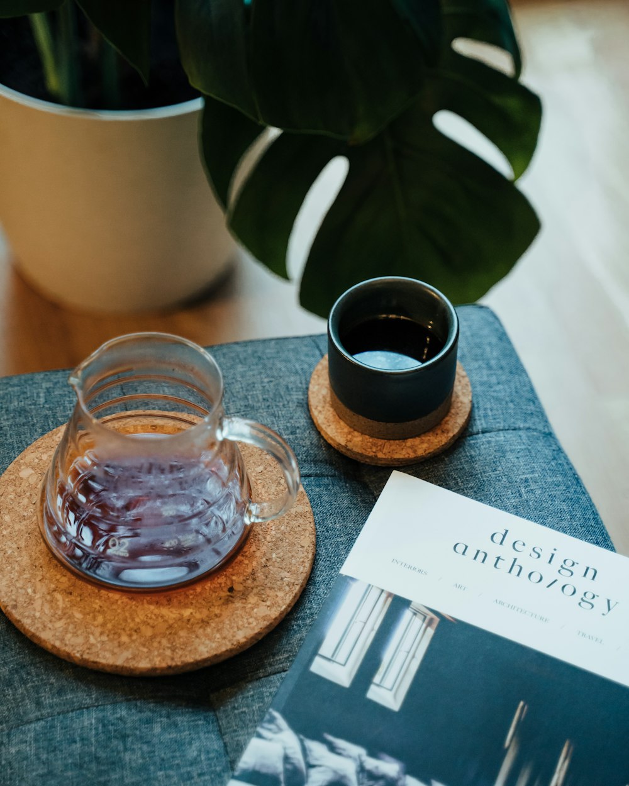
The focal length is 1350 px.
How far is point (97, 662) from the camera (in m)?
0.723
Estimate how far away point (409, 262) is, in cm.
95.0
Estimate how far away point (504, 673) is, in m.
0.735
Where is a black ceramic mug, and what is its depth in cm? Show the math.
Location: (392, 356)
Edges: (390, 437), (392, 276)
Apparent span = sqrt((392 - 390)**2 + (437 - 276)**2) = 161 px
Real span ~ 10.0 cm
Depth = focal length * real span / apparent span = 1350 * 10.0 / 161 = 83.9 cm
